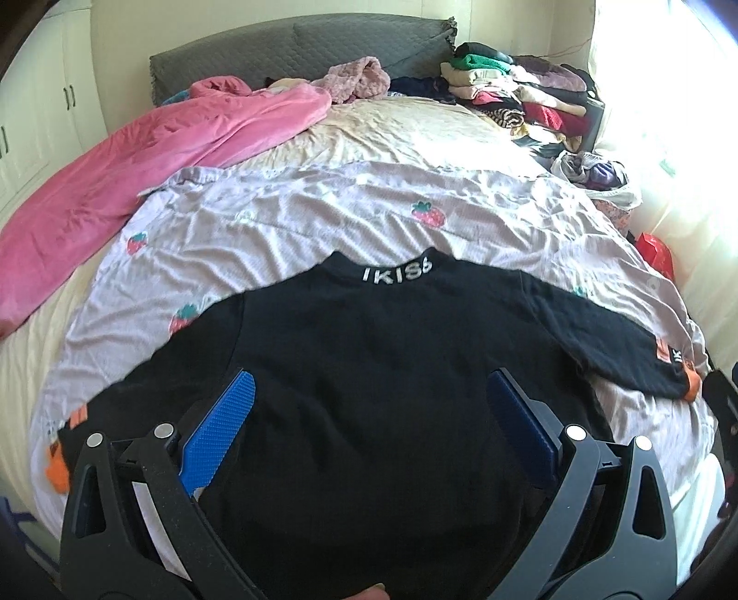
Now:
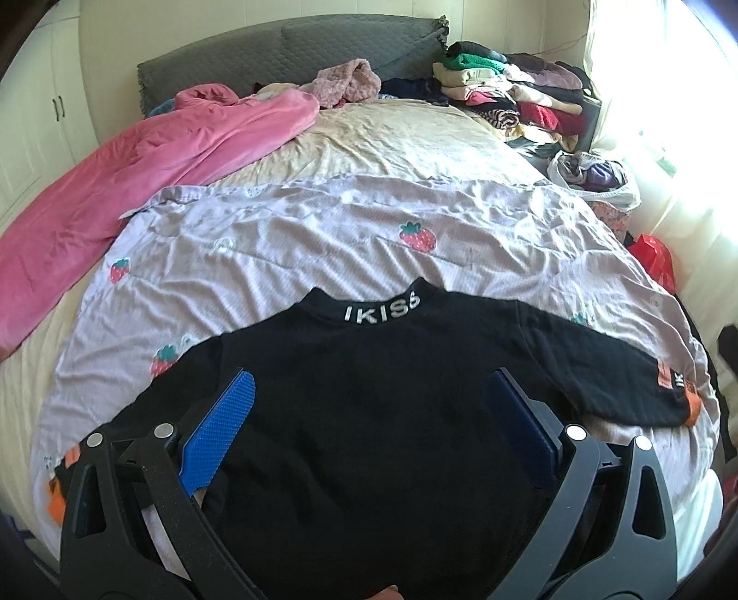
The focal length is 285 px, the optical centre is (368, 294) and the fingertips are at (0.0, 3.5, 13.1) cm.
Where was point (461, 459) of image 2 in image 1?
[474, 408]
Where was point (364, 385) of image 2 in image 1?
[381, 336]
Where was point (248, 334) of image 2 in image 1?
[270, 292]
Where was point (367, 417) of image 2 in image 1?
[385, 365]
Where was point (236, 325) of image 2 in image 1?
[258, 284]
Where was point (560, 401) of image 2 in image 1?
[564, 357]
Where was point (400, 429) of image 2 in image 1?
[415, 376]
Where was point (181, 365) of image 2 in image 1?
[202, 321]
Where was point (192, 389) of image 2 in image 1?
[211, 344]
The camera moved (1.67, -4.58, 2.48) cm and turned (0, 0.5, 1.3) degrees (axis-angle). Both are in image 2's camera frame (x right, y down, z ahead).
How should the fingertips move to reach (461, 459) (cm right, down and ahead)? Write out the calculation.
Match in image 1: (474, 408)
Lens distortion: too large to triangulate
Depth ~ 21.8 cm
Right of the camera ~ 8.5 cm
Down from the camera ~ 15.1 cm
From the fingertips = (right, down, depth) - fingertips = (8.5, 15.1, 21.8) - (0.0, 3.5, 13.1) = (8.5, 11.6, 8.7) cm
Would closing now pinch that exact spot? no
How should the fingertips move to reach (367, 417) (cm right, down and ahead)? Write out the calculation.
Match in image 1: (385, 365)
Lens distortion: too large to triangulate
Depth ~ 24.7 cm
Right of the camera ~ 0.0 cm
Down from the camera ~ 11.4 cm
From the fingertips = (right, down, depth) - fingertips = (0.0, 11.4, 24.7) - (0.0, 3.5, 13.1) = (0.0, 7.9, 11.6) cm
Would closing now pinch that exact spot? no
